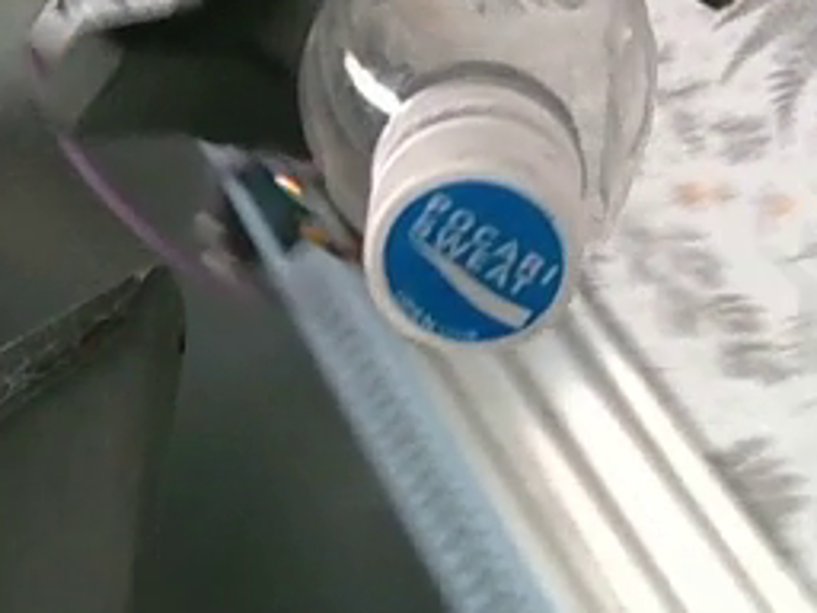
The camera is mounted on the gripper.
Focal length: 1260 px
> I'd like to know the width of the white cap seen at (477, 212). In m, please. Answer in JSON.
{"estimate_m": 0.029}
> Say the depth of the white cap seen at (477, 212). In m, please. Answer in JSON.
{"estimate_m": 0.165}
